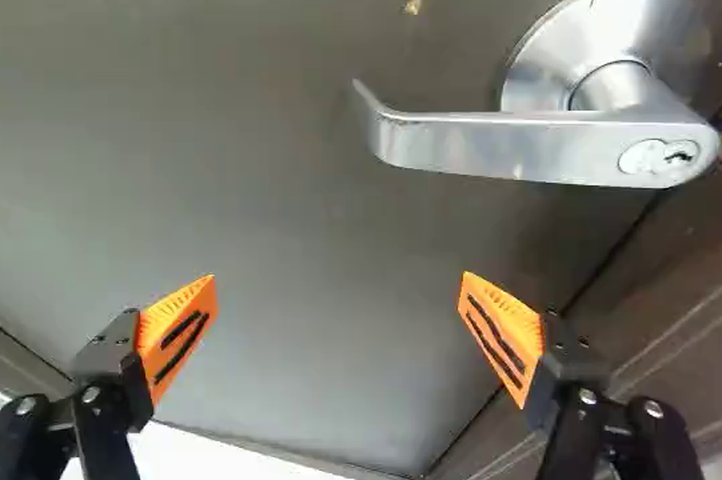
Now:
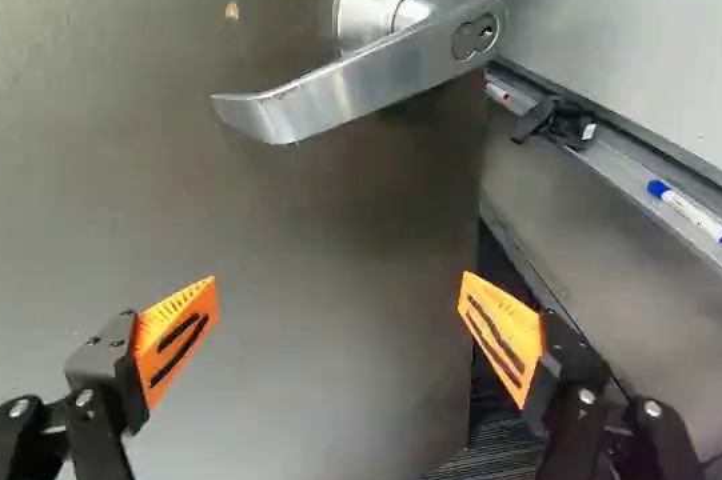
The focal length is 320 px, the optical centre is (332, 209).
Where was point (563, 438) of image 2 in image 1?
on the gripper
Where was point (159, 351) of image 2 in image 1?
on the gripper
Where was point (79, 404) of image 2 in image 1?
on the gripper
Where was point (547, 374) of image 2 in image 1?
on the gripper
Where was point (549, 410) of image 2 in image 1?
on the gripper
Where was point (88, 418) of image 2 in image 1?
on the gripper
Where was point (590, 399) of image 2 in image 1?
on the gripper
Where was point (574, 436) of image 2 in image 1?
on the gripper
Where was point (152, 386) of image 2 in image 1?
on the gripper
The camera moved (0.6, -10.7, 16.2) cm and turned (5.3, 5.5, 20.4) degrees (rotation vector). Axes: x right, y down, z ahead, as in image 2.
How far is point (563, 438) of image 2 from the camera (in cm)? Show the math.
Match in image 1: it moves with the camera, so can't triangulate
Depth ~ 9.0 cm
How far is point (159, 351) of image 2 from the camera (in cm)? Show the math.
Match in image 1: it moves with the camera, so can't triangulate
Depth ~ 13.1 cm
